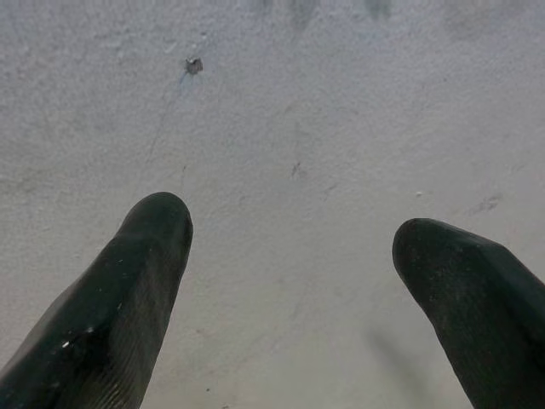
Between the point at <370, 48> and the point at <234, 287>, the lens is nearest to the point at <370, 48>.
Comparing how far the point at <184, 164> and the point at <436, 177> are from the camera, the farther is the point at <436, 177>.
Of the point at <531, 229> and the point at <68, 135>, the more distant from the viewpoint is the point at <531, 229>.
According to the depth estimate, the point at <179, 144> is 0.178 meters from the camera.
